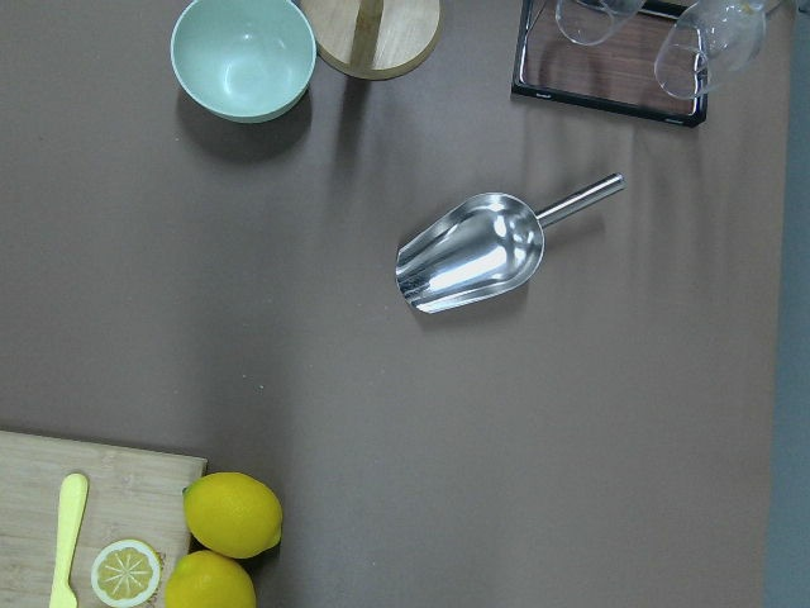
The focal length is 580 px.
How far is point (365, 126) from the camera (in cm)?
60.9
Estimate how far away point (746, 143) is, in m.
0.646
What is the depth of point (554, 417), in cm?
58.7
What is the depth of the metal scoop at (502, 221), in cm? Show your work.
True size ≈ 8.8 cm
Edge pixels: (484, 194), (535, 269)
Size in the image = sqrt((535 - 484)^2 + (269 - 194)^2) = 91 px
Depth = focal length * true size / size in the image = 580 * 8.8 / 91 = 56.1 cm
